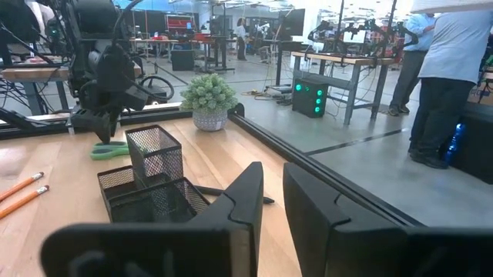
Q1. how much do we translate the arm in the plane at right angles to the fingers to target the pencil near (x=4, y=212)
A1. The gripper is lined up with the pencil near (x=4, y=212) once it moves 35.8 centimetres to the left and 17.0 centimetres down.

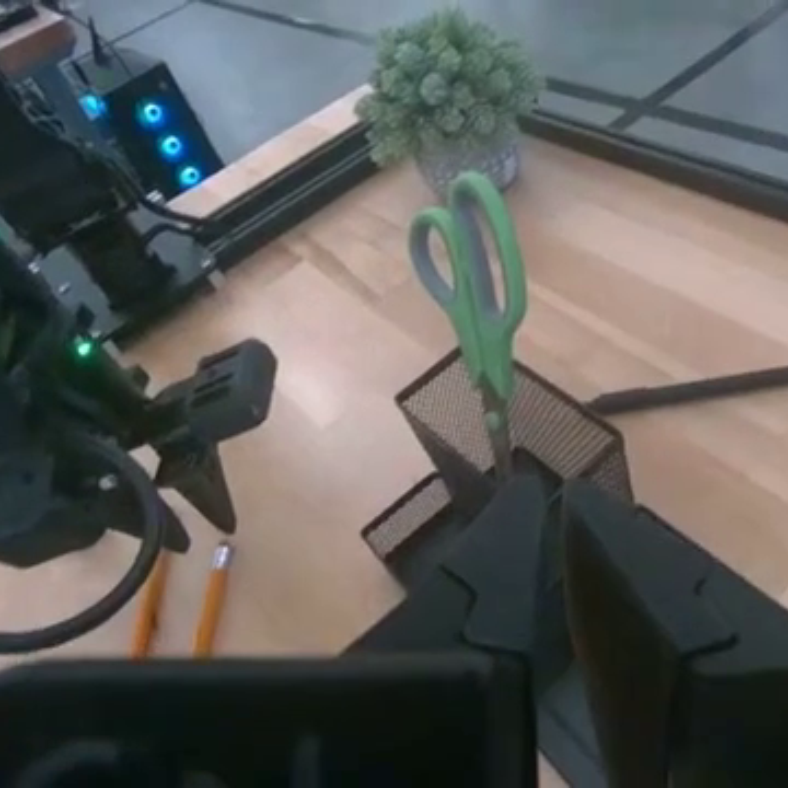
Q2. how much do we translate the arm in the plane at right angles to the fingers to target the pencil near (x=215, y=600)
A2. The gripper is lined up with the pencil near (x=215, y=600) once it moves 17.7 centimetres to the left and 20.6 centimetres down.

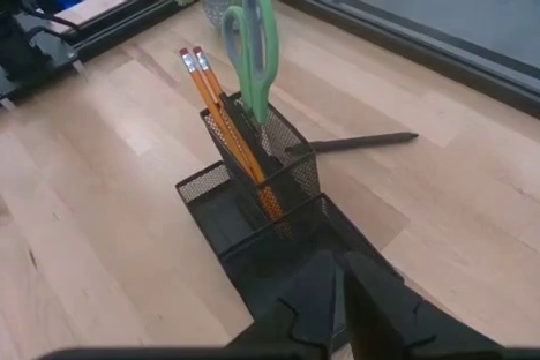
Q3. how much do we translate the arm in the plane at right angles to the fingers to target the green scissors near (x=255, y=61)
A3. The gripper is lined up with the green scissors near (x=255, y=61) once it moves 5.5 centimetres to the left and 6.0 centimetres up.

